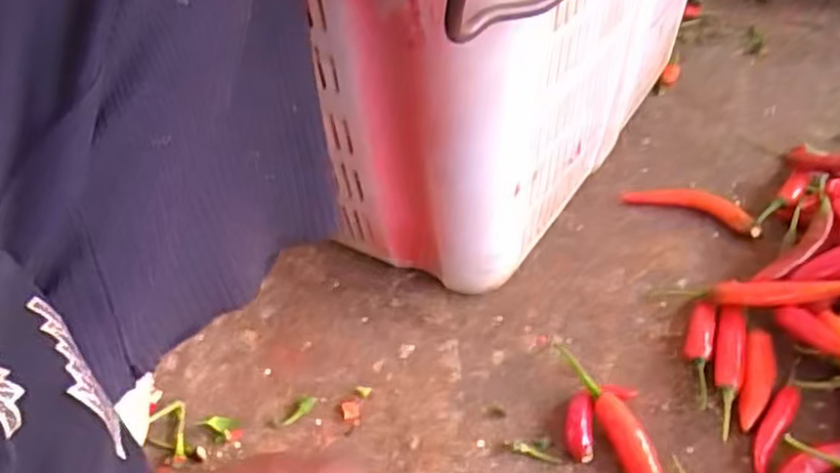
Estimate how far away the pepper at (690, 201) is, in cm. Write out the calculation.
Edge pixels: (623, 193), (760, 230)
Actual span ≈ 11.9 cm
Span in the image = sqrt((760 - 623)^2 + (230 - 193)^2) = 142 px
Focal length ≈ 770 px
Depth = focal length * actual span / span in the image = 770 * 11.9 / 142 = 64.5 cm
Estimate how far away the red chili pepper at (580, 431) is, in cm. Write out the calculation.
Edge pixels: (579, 391), (581, 462)
Actual span ≈ 4.6 cm
Span in the image = sqrt((581 - 579)^2 + (462 - 391)^2) = 71 px
Depth = focal length * actual span / span in the image = 770 * 4.6 / 71 = 49.9 cm
